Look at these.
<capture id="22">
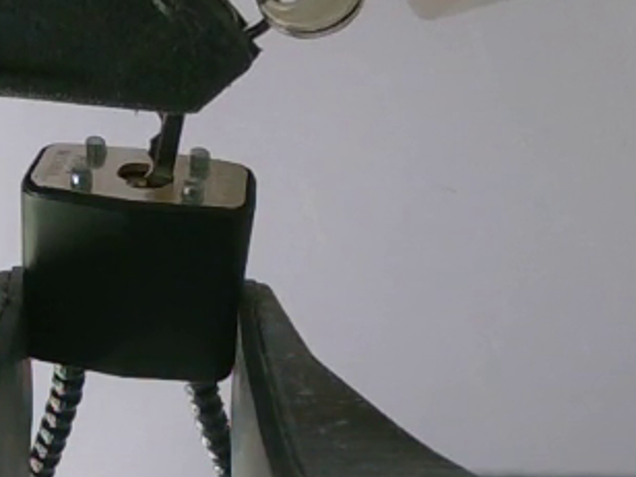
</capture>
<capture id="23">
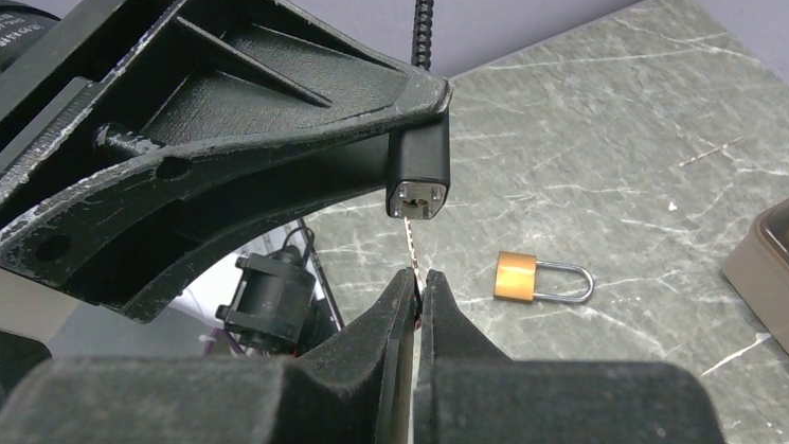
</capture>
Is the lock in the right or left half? right
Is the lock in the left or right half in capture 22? left
